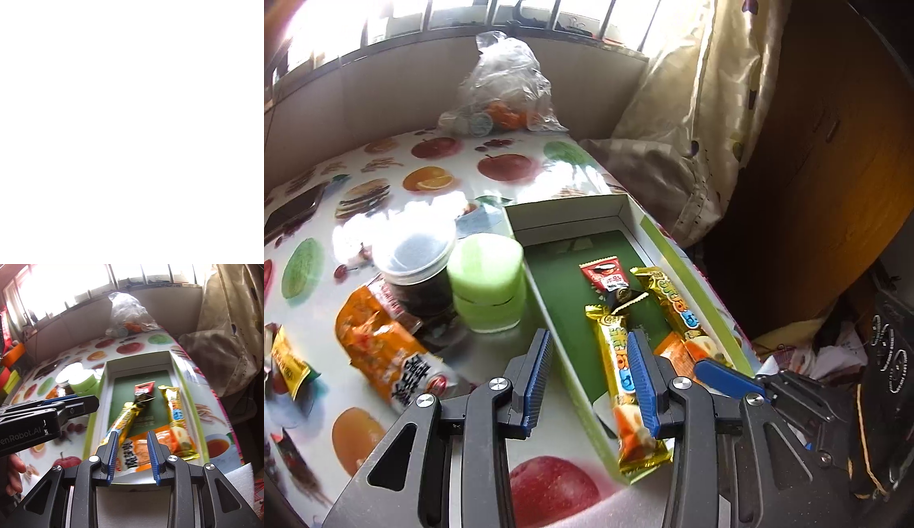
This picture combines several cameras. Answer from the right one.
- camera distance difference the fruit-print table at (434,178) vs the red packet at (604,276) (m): 0.050
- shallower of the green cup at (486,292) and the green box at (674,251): green cup
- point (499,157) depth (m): 0.344
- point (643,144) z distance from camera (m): 0.559
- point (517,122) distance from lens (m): 0.399
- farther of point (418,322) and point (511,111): point (511,111)
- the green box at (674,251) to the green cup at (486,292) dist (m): 0.182
